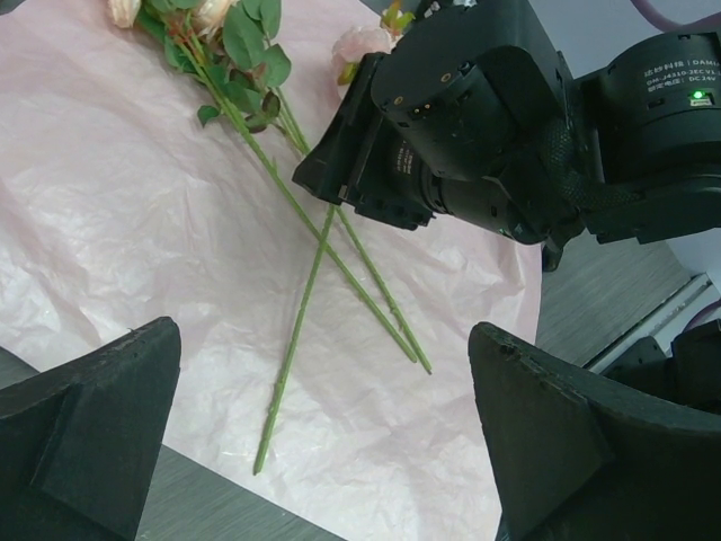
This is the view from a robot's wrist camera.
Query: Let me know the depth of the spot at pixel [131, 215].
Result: around 352 millimeters
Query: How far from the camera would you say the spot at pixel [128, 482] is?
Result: around 107 millimeters
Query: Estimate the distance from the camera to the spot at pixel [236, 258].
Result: around 385 millimeters
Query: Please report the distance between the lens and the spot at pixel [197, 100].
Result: around 428 millimeters
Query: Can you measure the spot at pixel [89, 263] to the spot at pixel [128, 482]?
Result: around 265 millimeters
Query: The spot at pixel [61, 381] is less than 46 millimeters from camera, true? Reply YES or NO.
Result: NO
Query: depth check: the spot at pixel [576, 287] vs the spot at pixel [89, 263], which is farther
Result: the spot at pixel [576, 287]
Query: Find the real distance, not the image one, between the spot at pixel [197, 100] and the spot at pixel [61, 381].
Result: around 391 millimeters
